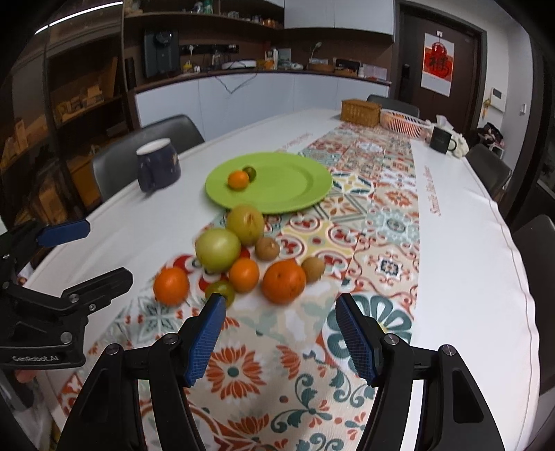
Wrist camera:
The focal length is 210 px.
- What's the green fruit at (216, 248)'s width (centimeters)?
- About 4.7 centimeters.
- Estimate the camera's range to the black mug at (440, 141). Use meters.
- About 0.618 meters.
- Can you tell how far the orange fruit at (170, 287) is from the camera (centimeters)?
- About 18.4 centimeters.
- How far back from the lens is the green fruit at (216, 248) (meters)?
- About 0.211 meters.
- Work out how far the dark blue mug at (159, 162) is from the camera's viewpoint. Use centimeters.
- About 34.6 centimeters.
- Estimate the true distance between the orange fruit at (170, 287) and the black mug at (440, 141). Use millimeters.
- About 972 millimeters.
